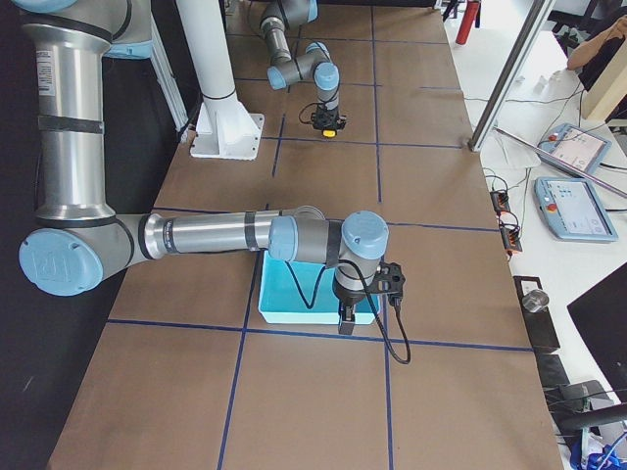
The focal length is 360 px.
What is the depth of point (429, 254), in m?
1.170
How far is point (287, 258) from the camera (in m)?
0.599
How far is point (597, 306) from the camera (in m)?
0.909
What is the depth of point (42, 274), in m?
0.573
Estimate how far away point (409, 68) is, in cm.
178.4
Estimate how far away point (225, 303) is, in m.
1.067
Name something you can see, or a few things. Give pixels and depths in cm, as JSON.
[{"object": "turquoise plastic bin", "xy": [291, 293], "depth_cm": 107.3}, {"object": "small metal cup", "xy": [535, 300], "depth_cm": 108.6}, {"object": "aluminium frame post", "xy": [538, 15], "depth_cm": 101.8}, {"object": "red cylinder bottle", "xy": [466, 23], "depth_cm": 202.1}]
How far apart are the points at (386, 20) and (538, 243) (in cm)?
150.5
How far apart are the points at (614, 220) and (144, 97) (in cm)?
180.7
